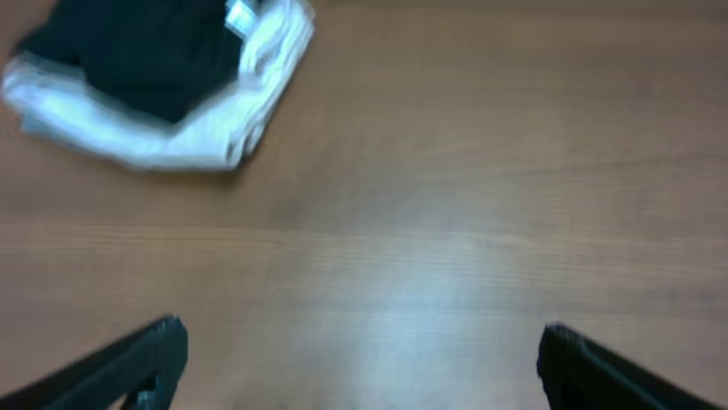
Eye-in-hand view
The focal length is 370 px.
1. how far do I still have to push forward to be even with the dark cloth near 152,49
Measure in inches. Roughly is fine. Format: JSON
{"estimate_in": 12}
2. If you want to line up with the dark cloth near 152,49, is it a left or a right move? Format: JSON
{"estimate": "left"}
